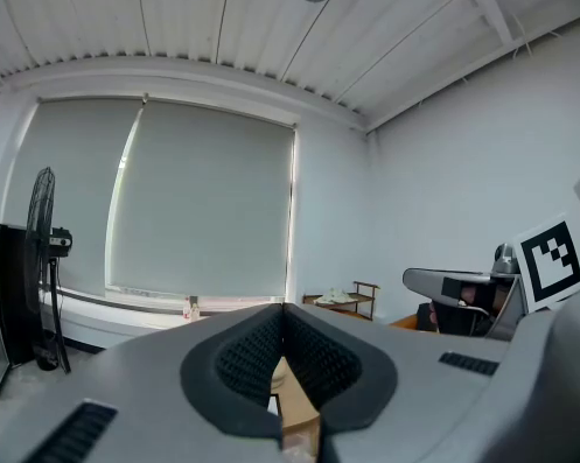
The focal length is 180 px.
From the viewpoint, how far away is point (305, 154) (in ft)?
6.357

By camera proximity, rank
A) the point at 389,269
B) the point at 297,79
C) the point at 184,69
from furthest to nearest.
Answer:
the point at 389,269 → the point at 297,79 → the point at 184,69

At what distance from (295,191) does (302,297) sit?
46.61 inches

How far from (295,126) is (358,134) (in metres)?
1.025

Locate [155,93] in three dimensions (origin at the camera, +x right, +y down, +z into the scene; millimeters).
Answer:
(-1479, -1489, 1310)

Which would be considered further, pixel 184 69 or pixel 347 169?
pixel 347 169

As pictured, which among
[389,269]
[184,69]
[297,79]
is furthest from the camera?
[389,269]

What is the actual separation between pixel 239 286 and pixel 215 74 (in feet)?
7.565

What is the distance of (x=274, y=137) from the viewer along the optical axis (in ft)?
6.572

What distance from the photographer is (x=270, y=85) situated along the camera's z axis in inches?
64.84

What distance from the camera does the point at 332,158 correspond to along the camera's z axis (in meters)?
2.109

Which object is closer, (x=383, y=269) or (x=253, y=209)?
(x=253, y=209)

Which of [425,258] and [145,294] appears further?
[425,258]

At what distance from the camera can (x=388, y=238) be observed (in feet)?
7.105

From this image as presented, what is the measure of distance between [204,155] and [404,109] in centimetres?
251.9

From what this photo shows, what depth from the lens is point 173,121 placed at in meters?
1.484

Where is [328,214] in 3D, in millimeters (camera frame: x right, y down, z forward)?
(454, -204, 2044)

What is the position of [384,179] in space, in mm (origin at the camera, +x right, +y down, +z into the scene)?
(1324, -716, 2234)

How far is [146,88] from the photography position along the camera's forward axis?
120.6cm

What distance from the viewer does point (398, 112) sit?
1.825 metres

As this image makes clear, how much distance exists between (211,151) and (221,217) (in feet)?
2.406

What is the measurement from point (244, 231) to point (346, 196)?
1.327 meters

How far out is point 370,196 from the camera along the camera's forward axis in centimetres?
239.1
